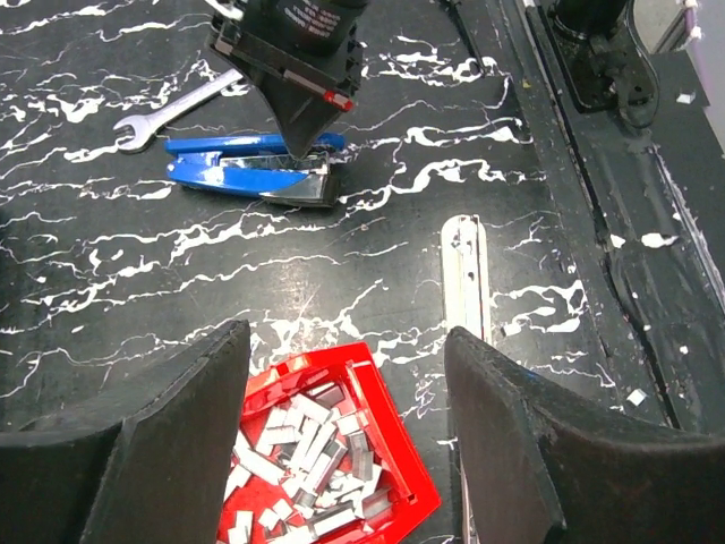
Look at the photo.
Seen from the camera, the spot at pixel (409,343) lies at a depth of 38.4 centimetres.
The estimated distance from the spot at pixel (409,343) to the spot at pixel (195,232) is 20.6 centimetres.
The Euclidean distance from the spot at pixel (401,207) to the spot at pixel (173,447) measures 35.3 centimetres.
